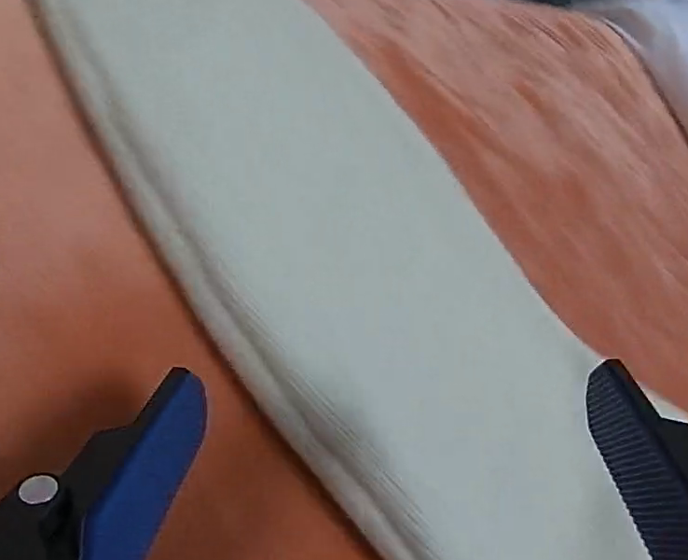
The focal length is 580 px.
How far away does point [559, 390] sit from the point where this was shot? ~210mm.
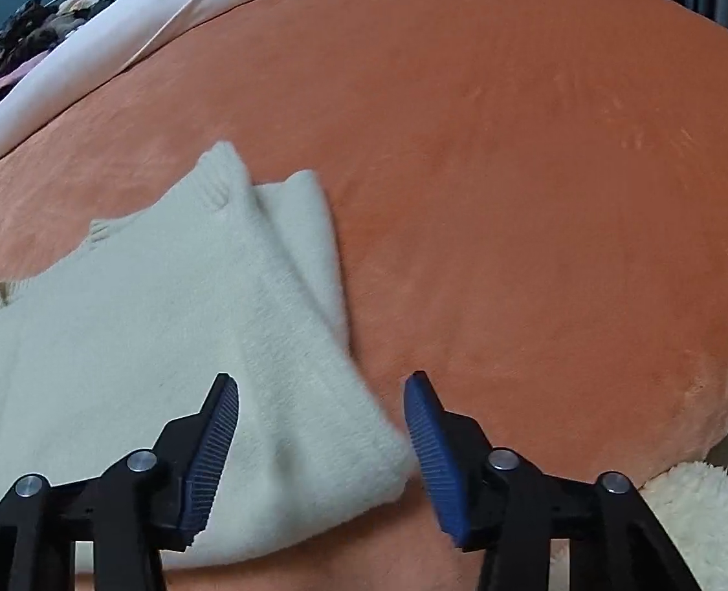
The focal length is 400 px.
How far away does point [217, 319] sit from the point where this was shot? ~194mm.
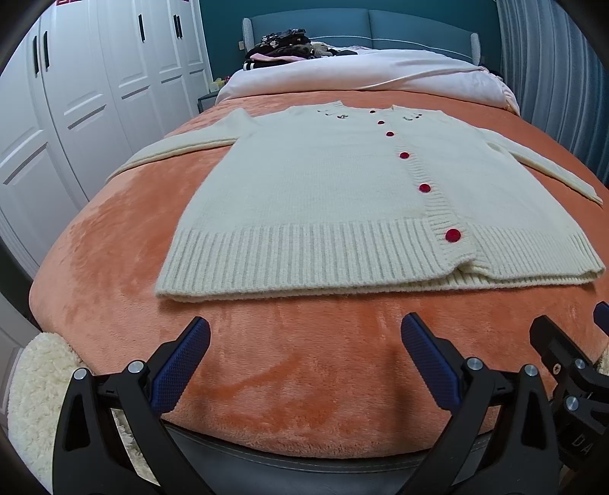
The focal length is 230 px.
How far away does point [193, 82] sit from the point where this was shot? ~1350mm.
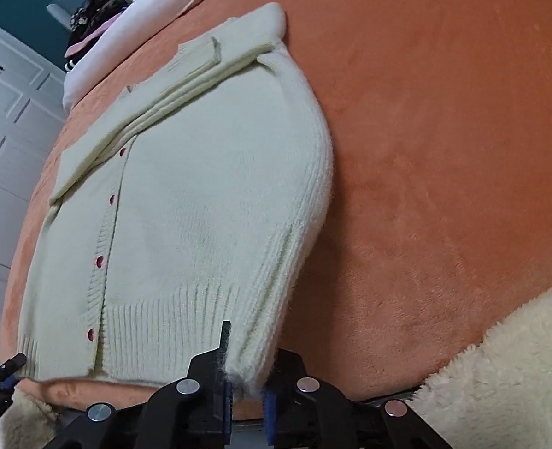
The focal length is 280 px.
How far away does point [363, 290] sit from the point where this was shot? ~139mm.
